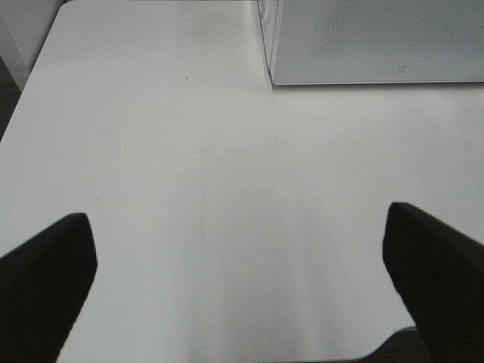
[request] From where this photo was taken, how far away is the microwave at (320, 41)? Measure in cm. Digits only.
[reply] 48.2
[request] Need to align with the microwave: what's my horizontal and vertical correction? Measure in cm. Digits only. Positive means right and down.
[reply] (+10.8, -4.9)
